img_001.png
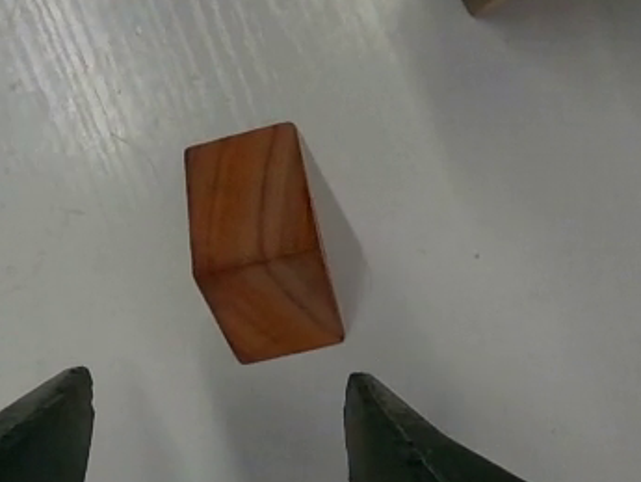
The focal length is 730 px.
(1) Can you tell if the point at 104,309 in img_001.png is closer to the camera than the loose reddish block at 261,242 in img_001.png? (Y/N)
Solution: N
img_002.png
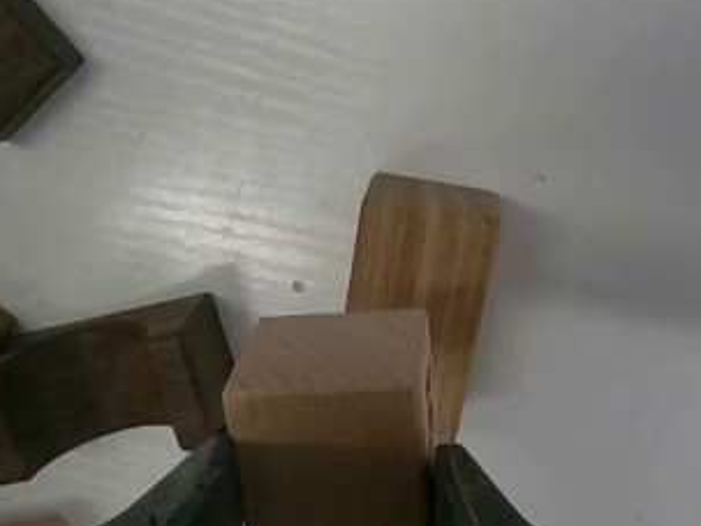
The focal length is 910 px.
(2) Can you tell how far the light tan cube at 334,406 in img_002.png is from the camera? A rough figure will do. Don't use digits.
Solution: thirteen centimetres
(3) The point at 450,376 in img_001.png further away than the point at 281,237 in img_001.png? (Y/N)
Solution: Y
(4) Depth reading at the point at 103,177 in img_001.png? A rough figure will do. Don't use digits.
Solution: nineteen centimetres
